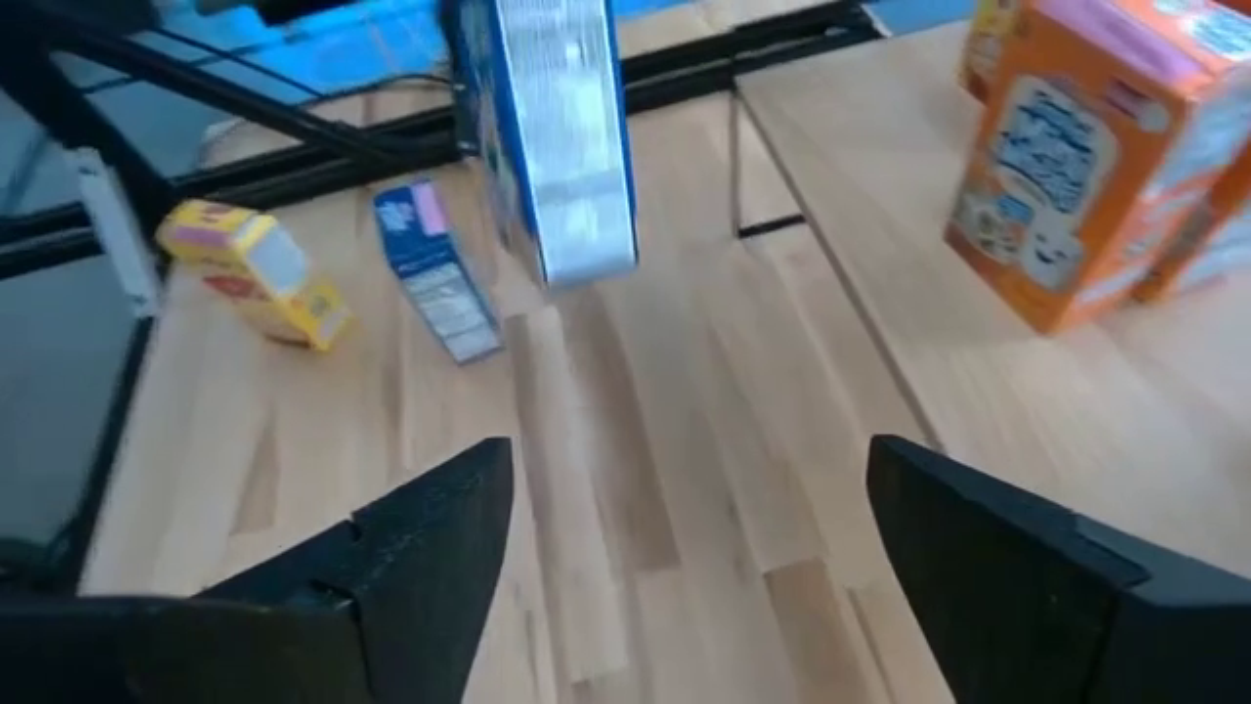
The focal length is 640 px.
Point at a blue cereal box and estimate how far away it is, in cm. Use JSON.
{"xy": [419, 237], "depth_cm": 40.8}
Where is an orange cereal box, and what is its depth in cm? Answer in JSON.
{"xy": [1208, 251], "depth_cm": 25.2}
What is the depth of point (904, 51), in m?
0.41
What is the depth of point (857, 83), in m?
0.40
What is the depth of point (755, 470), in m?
0.42
